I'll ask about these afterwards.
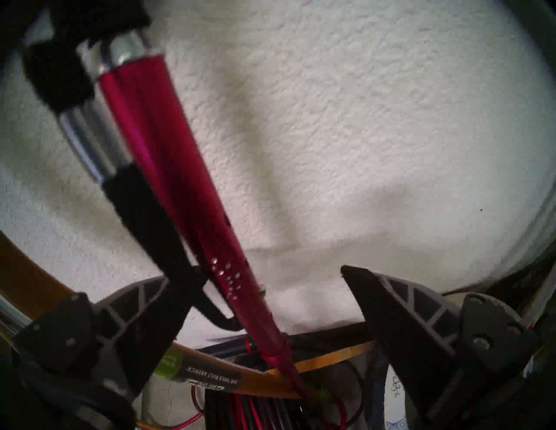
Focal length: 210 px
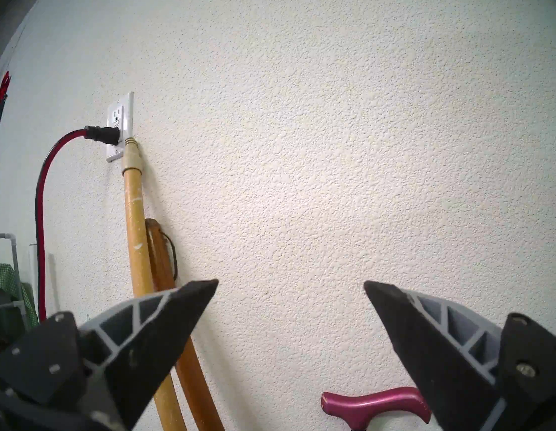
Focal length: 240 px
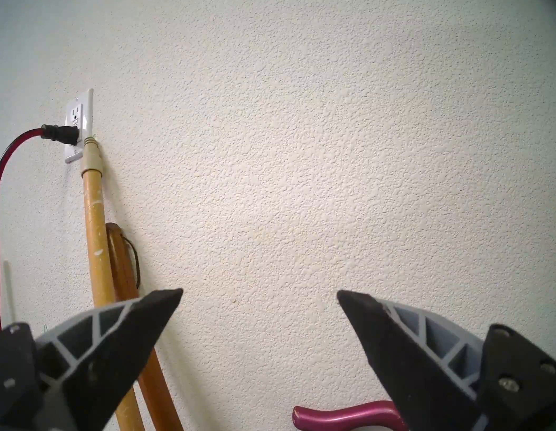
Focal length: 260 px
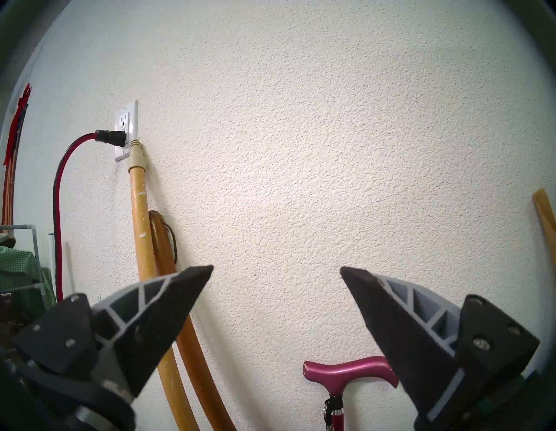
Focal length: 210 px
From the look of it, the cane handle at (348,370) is 0.232 meters from the camera.
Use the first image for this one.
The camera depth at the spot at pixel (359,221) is 0.159 meters.
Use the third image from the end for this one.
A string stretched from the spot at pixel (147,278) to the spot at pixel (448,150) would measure 0.365 meters.
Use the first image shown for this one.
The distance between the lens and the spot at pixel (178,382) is 0.152 meters.
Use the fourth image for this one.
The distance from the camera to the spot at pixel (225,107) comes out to 0.312 meters.
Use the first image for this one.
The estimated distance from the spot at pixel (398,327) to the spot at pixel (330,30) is 0.112 meters.
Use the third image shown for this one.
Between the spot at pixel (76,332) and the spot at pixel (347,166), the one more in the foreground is the spot at pixel (76,332).
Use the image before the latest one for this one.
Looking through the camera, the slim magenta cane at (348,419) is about 0.229 meters away.
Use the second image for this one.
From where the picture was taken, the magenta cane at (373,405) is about 0.221 meters away.
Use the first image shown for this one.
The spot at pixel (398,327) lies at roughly 0.068 meters from the camera.
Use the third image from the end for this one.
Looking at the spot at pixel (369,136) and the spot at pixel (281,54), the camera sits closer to the spot at pixel (369,136).
